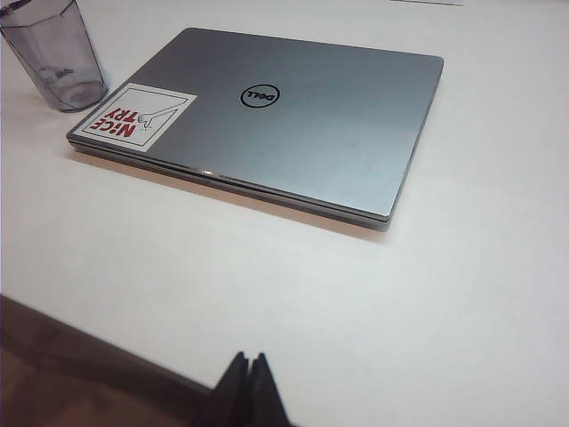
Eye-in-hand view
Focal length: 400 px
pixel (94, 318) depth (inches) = 11.3
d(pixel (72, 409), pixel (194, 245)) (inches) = 34.4
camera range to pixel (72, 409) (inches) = 37.2
